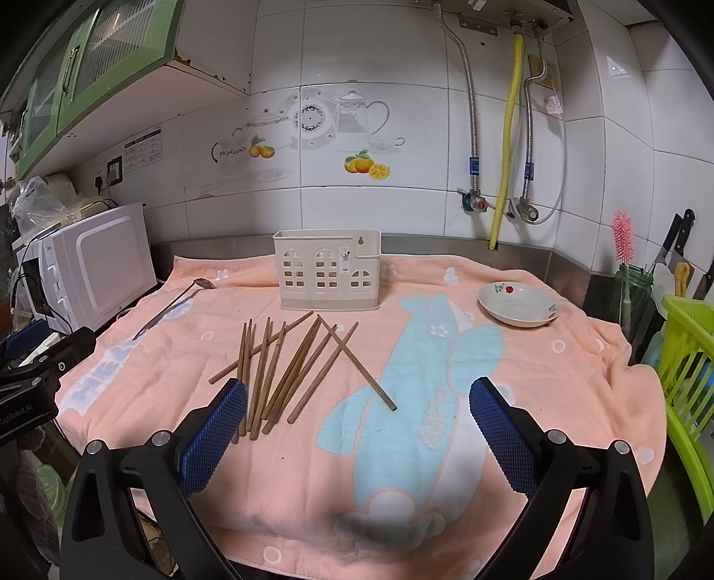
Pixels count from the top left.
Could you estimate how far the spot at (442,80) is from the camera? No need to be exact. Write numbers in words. four hundred forty-one millimetres
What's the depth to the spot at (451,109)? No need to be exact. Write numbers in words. four hundred seventy-four millimetres
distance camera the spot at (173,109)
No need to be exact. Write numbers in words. four hundred twenty-eight millimetres
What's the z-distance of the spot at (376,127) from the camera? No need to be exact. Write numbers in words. five hundred ten millimetres
